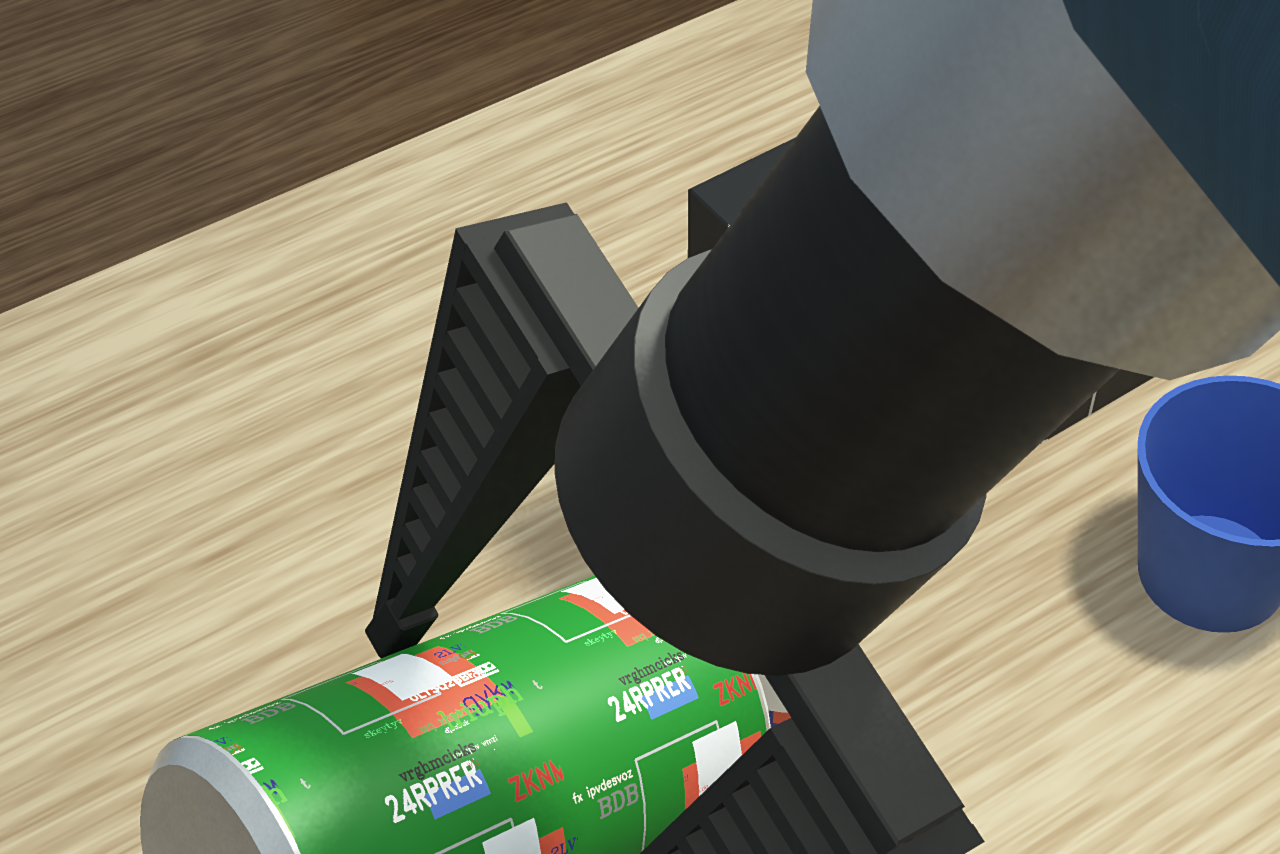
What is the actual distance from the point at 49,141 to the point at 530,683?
218.0 cm

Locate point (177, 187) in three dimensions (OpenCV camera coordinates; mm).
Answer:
(-552, -286, 2367)

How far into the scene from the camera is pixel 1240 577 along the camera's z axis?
0.77 meters

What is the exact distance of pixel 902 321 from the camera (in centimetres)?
25.6

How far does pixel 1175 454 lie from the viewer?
2.698ft

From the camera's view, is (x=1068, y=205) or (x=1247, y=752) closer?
(x=1068, y=205)

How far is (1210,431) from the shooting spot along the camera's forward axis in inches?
32.31

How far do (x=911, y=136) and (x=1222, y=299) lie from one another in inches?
1.62

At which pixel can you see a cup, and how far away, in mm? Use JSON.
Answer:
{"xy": [1221, 488], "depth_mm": 840}

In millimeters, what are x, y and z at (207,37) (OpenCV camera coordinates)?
(-557, -501, 2552)

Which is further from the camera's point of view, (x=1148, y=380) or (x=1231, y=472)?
(x=1148, y=380)

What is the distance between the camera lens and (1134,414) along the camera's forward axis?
2.931 ft

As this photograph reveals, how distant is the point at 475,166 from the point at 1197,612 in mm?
425

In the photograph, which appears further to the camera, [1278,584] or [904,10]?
[1278,584]

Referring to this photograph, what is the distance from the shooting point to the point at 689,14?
8.418 feet

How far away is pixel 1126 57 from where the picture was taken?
7.90 inches

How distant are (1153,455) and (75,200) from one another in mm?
1802

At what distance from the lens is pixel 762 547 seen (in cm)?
28.8
